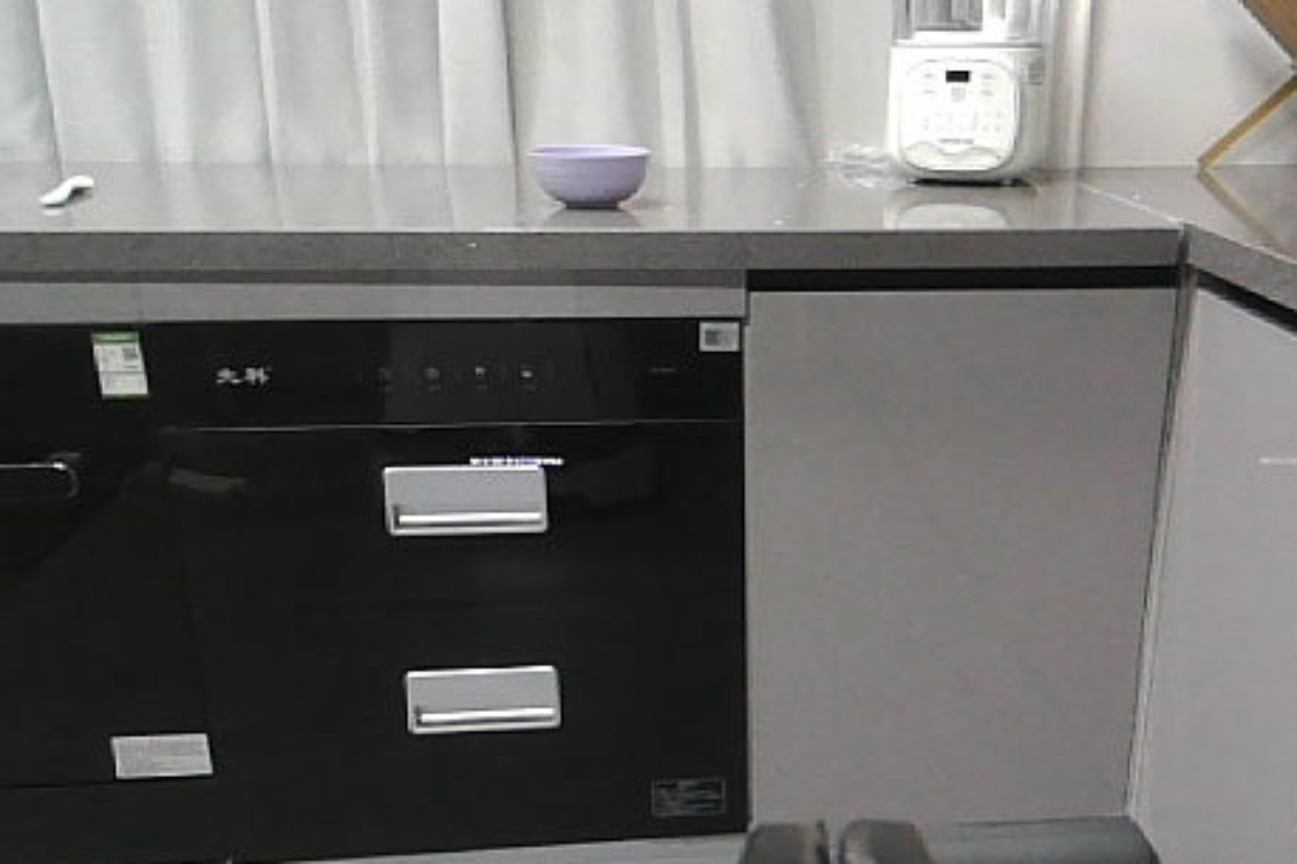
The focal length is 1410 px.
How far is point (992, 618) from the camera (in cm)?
161.8
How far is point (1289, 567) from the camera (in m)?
1.252
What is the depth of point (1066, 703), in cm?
167.1
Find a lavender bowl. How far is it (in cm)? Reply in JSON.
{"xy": [584, 174], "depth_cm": 148.9}
